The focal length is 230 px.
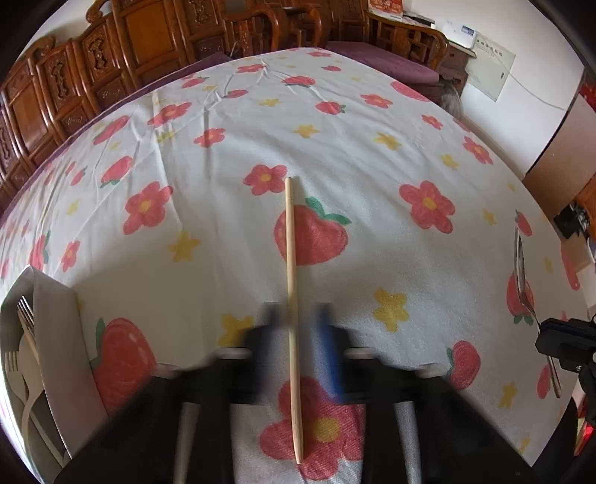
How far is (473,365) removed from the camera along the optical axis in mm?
109

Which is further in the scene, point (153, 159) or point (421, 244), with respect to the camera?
point (153, 159)

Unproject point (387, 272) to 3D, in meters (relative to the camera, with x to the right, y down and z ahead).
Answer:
(0.059, 0.013, 0.141)

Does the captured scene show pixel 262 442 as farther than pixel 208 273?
No

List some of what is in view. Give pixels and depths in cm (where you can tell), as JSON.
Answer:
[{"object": "single wooden chopstick", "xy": [291, 282], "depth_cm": 13.6}, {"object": "flowered tablecloth", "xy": [335, 148], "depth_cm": 19.4}, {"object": "white utensil tray", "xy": [51, 317]}]

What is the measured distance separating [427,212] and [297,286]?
0.400 feet

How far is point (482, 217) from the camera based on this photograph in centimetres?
16.4

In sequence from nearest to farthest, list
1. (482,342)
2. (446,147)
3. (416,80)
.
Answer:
(482,342)
(446,147)
(416,80)

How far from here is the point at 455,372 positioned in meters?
0.109

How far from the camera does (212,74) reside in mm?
307

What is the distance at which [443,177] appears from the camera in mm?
184

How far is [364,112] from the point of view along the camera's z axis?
0.751 ft

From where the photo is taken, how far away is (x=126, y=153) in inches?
8.16

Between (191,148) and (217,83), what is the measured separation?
188 millimetres

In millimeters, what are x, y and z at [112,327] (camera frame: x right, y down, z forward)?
(-135, 54, 121)

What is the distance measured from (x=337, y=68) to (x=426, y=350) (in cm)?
44.2

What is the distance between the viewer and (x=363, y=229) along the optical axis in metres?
0.155

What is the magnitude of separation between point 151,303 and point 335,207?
14.8 centimetres
